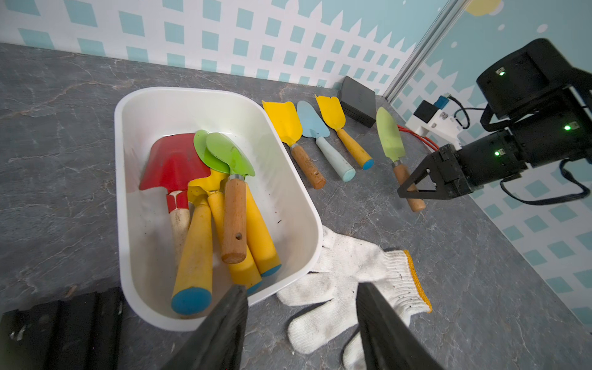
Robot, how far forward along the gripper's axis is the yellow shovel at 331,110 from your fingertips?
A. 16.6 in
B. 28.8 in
A.

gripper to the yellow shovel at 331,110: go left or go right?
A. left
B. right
B.

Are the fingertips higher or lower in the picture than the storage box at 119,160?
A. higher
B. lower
B.

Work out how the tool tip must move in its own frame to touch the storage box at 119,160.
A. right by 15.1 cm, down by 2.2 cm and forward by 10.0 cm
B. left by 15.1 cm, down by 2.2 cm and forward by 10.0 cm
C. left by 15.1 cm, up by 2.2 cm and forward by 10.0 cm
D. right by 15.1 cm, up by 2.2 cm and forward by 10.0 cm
C.

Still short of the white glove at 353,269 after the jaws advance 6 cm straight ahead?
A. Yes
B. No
A.

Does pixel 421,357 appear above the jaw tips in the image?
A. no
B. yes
A.

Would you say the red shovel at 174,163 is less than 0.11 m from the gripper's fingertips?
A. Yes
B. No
B.

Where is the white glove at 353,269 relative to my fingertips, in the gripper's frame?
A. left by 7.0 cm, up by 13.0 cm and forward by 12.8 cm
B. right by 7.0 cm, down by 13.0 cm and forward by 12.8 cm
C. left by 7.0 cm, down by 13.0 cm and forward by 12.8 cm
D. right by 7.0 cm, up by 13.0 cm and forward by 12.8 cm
B.

